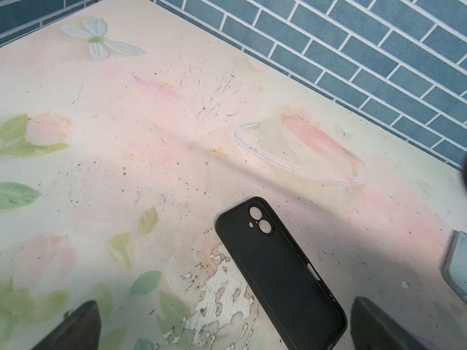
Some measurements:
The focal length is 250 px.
What depth does the camera see the black phone case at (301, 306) at? Answer: The image puts the black phone case at a depth of 25.4 centimetres.
How much lateral travel brings the tool tip in line with the black phone case? Answer: Laterally, the black phone case lies away from the gripper tips by 7.9 centimetres right.
